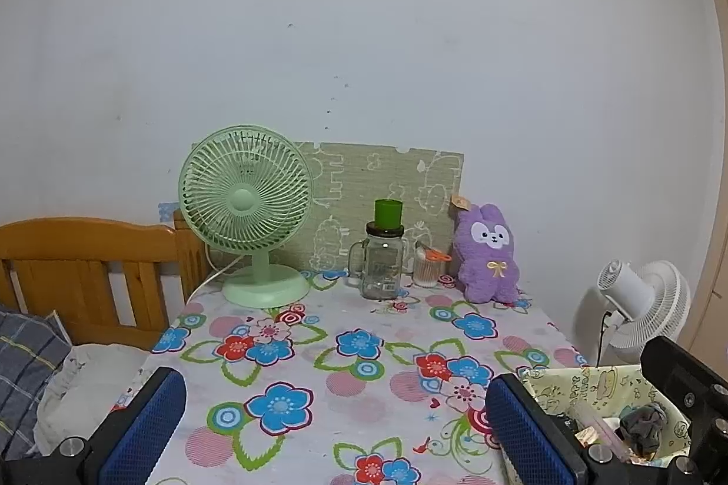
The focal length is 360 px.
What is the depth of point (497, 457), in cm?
33.9
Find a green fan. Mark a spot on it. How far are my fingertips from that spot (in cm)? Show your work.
Where the fingertips would meet: pixel (332, 362), depth ≈ 13.1 cm
Green fan: pixel (246, 180), depth ≈ 52.6 cm
Ahead = object depth - fingertip depth = 52.6 - 13.1 = 39.5 cm
Right of the fingertips ≈ -13.1 cm
Down from the fingertips ≈ -16.5 cm
Straight-line distance = √(ahead² + right² + down²) = √(39.5² + (-13.1)² + (-16.5)²) = 44.8 cm
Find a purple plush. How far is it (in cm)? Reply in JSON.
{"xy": [488, 273], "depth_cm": 67.9}
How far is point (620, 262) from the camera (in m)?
0.684
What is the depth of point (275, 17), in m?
0.619
